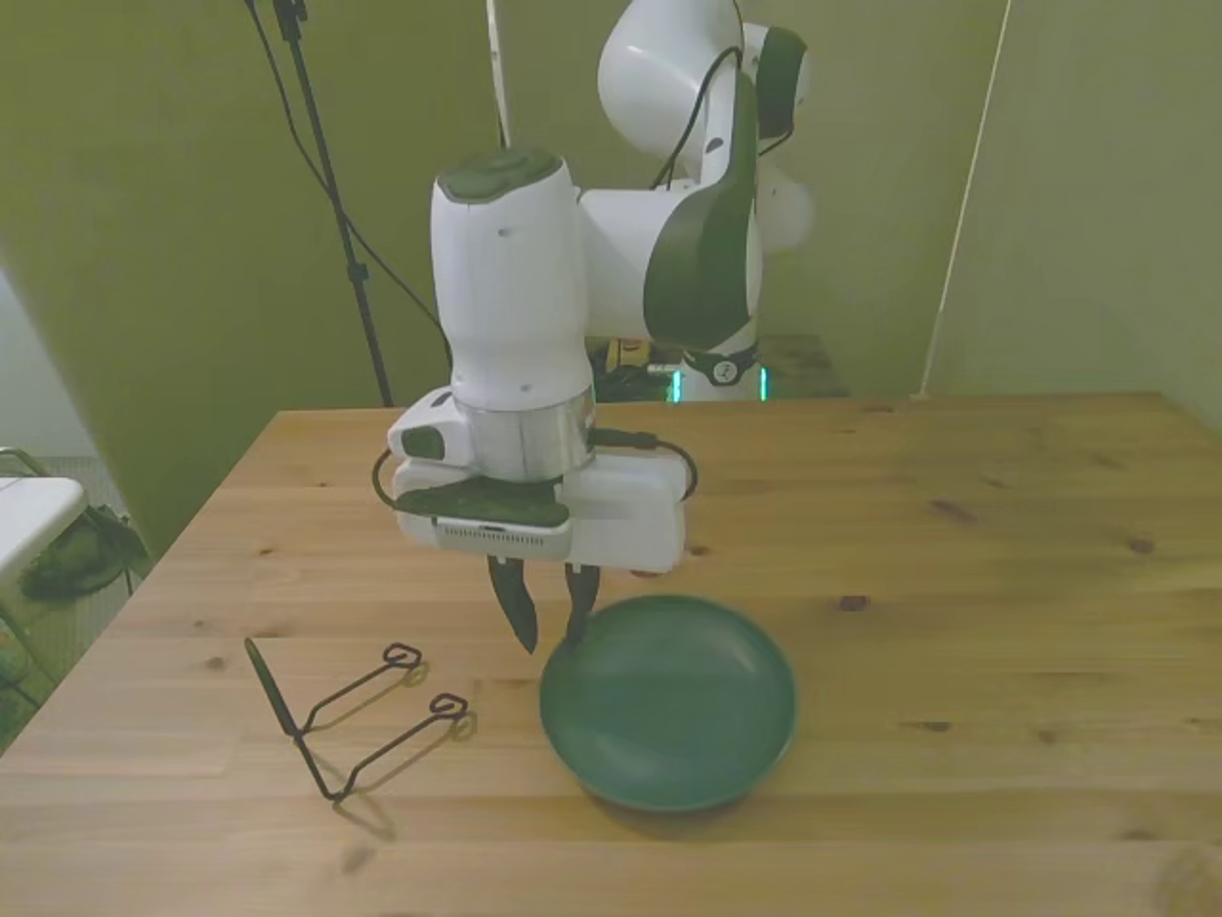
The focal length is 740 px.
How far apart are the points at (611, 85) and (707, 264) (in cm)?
25.9
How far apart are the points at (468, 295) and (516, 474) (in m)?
0.11
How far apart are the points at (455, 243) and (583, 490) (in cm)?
16.5
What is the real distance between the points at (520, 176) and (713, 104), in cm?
22.6
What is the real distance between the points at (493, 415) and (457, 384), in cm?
3.0
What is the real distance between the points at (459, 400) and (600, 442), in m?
0.09
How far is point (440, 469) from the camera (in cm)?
46.8
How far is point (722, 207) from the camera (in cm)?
42.5
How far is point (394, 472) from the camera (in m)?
0.48
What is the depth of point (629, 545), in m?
0.47
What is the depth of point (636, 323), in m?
0.46
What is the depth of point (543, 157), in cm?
37.8
